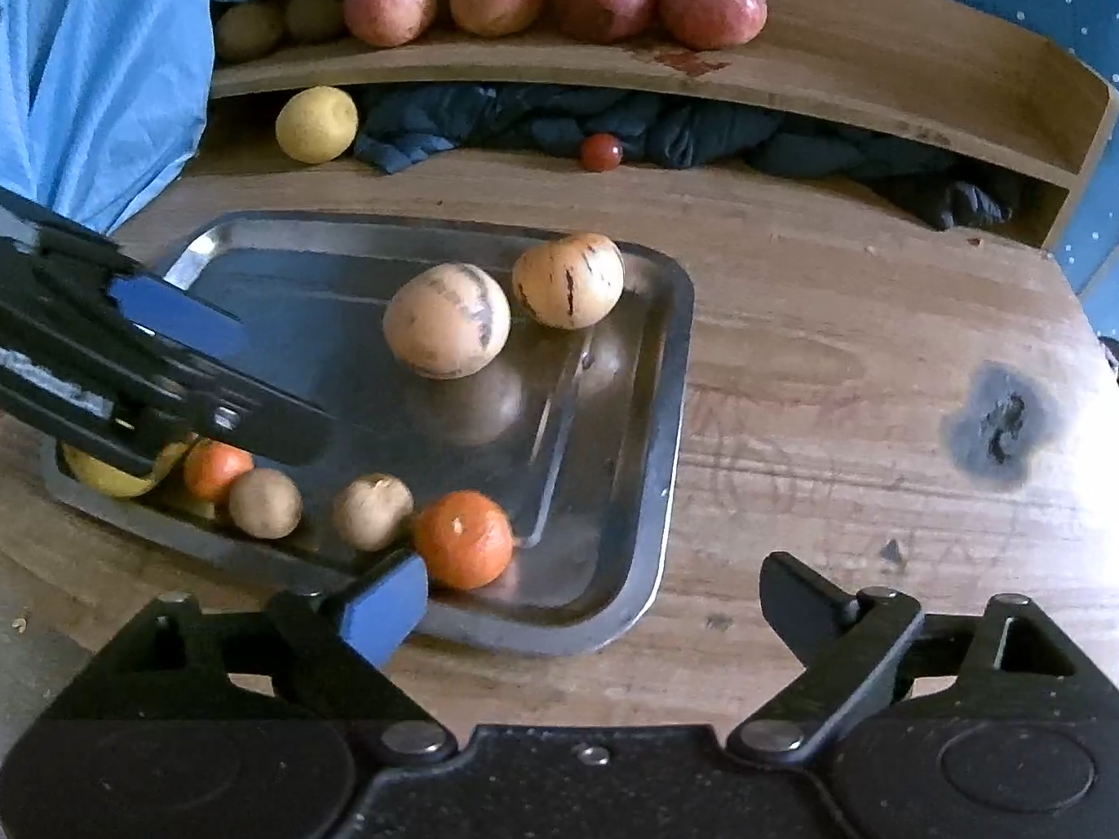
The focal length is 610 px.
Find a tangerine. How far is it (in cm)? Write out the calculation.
Position in the image: (465, 540)
Edge pixels: (441, 496), (488, 584)
Size in pixels = √((488 - 441)² + (584 - 496)²) = 100 px
True size ≈ 3.4 cm
Depth = focal length · true size / size in pixels = 610 · 3.4 / 100 = 20.7 cm
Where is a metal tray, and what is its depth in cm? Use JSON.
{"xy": [652, 423], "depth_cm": 24.3}
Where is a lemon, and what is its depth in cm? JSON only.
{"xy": [316, 122], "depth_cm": 35.0}
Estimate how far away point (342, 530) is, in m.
0.20
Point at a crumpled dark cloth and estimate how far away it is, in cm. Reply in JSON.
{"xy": [709, 129], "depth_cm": 35.6}
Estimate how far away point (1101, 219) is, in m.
0.38
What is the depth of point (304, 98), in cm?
35.0
